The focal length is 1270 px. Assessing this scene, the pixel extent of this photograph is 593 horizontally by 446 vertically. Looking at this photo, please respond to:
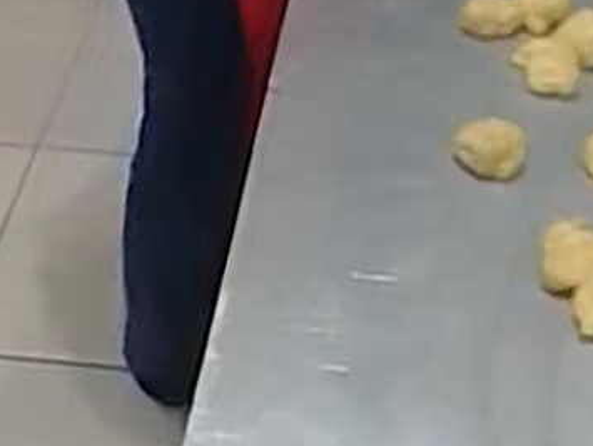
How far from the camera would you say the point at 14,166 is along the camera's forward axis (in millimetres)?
1843

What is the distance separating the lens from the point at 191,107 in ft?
4.032

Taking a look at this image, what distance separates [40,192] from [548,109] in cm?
126.9

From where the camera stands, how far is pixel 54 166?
1.814 meters

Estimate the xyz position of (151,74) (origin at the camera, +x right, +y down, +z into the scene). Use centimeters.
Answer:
(-13.8, -14.1, 121.1)

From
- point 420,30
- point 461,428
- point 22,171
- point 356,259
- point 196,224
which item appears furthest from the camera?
point 22,171

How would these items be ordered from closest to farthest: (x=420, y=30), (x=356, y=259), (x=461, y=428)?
1. (x=461, y=428)
2. (x=356, y=259)
3. (x=420, y=30)

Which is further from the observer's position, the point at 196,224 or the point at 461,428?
the point at 196,224

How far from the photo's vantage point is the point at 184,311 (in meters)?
1.381

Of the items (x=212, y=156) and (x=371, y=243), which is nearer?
(x=371, y=243)

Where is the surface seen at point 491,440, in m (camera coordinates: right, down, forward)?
(0.077, 0.086, 0.498)

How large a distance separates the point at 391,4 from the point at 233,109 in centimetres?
51.0

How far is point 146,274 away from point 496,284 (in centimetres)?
85.1

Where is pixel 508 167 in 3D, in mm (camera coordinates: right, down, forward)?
(101, -26, 602)

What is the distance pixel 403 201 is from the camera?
0.595 meters

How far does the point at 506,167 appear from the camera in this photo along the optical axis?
602 mm

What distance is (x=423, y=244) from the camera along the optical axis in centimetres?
57.7

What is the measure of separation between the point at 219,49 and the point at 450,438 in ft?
2.354

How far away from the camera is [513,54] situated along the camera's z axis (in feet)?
2.174

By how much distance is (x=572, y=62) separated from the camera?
65.9cm

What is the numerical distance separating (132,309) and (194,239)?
12.8 cm

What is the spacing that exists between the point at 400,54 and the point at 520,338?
0.203 meters
